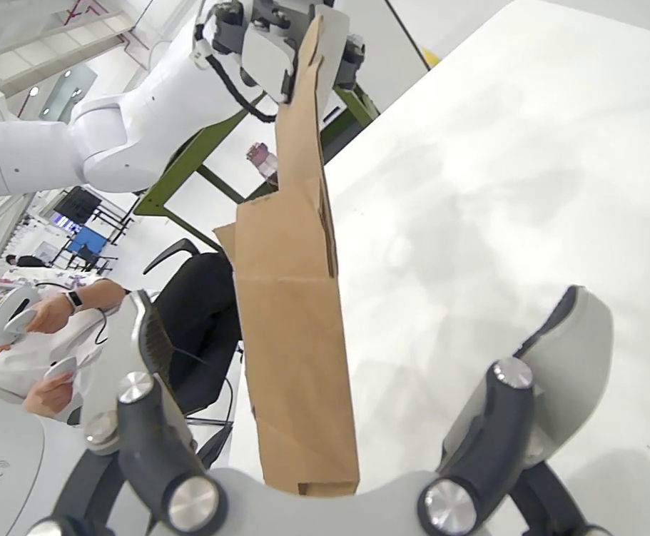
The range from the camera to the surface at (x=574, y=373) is 7.4 centimetres.
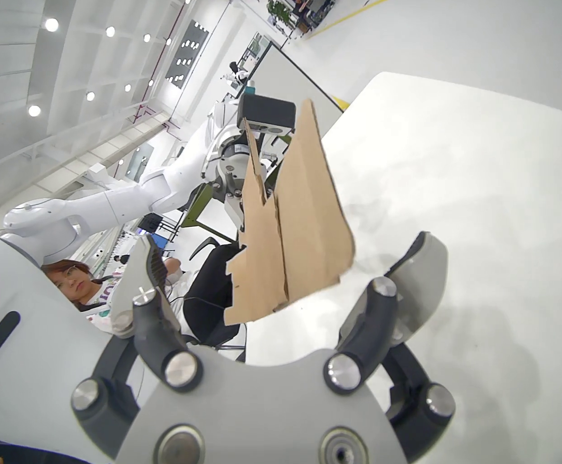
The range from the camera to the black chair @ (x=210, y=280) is 84.0 centimetres.
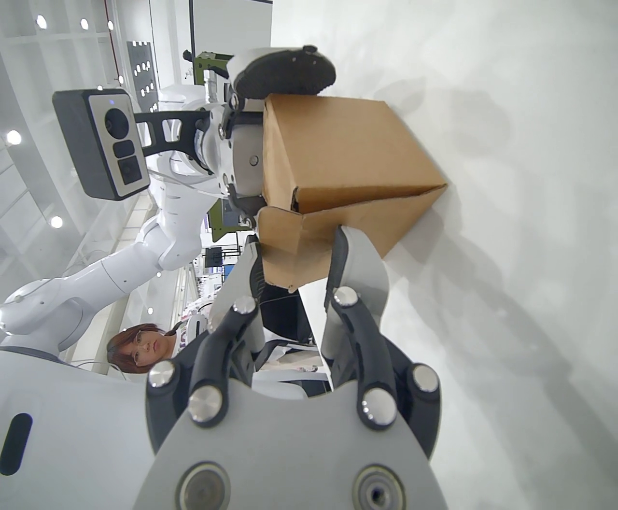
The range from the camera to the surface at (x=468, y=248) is 10.7 centimetres.
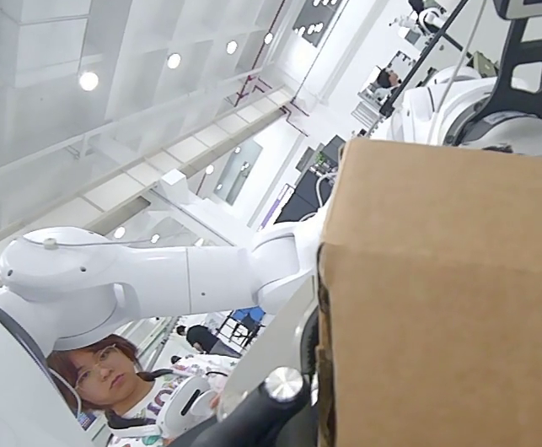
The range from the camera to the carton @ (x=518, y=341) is 6.1 centimetres.
